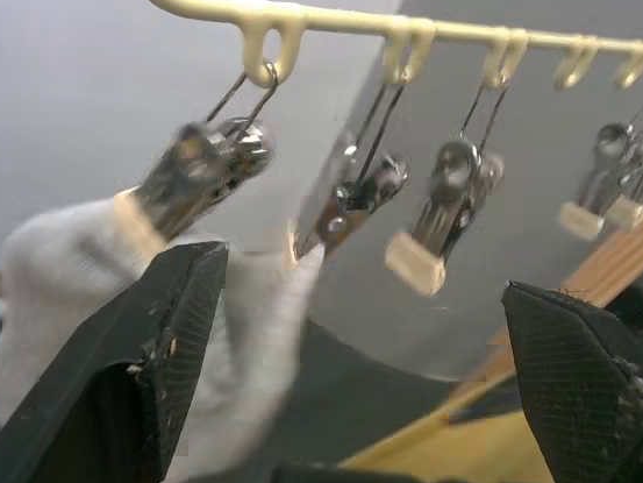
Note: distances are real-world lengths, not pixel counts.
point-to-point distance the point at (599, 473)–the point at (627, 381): 14 millimeters.
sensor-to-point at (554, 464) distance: 77 millimeters.
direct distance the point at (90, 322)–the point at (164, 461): 24 millimeters.
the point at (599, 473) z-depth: 65 millimeters.
